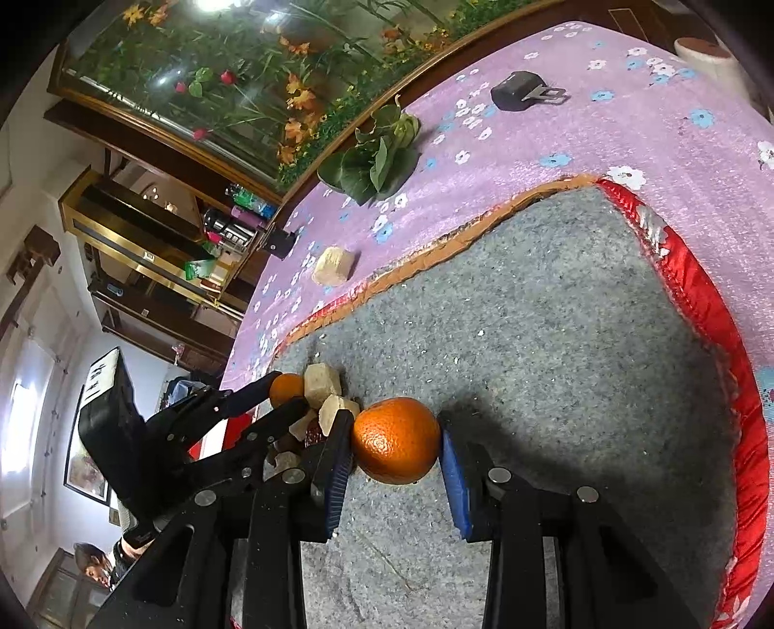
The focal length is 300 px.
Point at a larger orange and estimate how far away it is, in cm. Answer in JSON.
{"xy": [396, 441], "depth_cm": 9.7}
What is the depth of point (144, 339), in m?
3.714
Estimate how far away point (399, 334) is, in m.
0.197
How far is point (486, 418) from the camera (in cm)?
12.9
